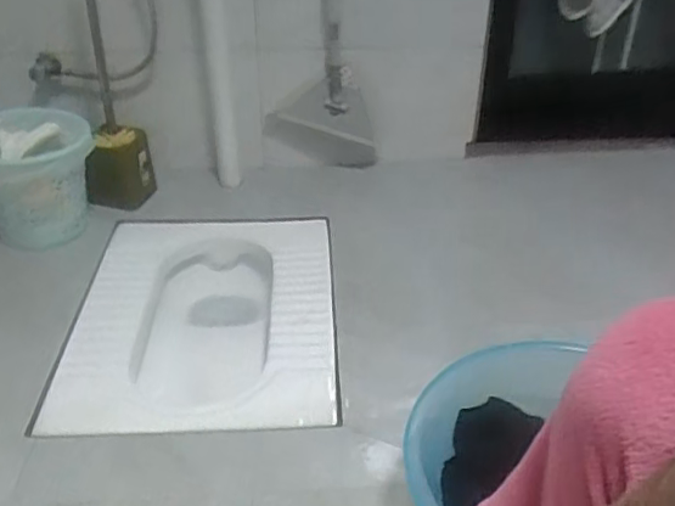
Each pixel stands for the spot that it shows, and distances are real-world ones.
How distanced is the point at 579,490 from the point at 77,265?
1.088 metres

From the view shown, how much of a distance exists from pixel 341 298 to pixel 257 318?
0.233 meters

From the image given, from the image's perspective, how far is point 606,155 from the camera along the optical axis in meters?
1.653

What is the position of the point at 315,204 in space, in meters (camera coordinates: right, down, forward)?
(-0.055, -0.121, 1.697)

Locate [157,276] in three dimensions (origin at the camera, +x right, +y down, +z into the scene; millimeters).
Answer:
(-354, 47, 1330)

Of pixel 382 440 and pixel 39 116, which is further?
pixel 39 116

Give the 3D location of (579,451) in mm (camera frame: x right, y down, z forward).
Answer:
(133, 109, 371)

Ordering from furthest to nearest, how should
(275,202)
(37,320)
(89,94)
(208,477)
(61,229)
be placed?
1. (275,202)
2. (89,94)
3. (61,229)
4. (37,320)
5. (208,477)

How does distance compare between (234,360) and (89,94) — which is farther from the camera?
(89,94)

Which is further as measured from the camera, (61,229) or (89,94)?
(89,94)

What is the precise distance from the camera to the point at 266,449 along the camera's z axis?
90.5 centimetres

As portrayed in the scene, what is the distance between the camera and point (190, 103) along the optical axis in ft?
4.985

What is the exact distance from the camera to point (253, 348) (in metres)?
1.340

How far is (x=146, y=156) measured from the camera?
147.5cm

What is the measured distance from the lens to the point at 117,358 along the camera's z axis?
3.632ft

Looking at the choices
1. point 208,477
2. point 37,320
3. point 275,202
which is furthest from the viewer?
point 275,202

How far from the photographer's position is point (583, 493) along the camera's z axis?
1.209 ft

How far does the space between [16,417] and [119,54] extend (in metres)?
0.808

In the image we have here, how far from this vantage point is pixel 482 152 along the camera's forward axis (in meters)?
1.635

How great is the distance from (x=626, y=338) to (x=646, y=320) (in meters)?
0.014

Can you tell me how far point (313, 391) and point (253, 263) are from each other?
0.402 m

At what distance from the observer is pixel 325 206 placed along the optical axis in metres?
1.693

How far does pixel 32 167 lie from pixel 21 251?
0.511 feet
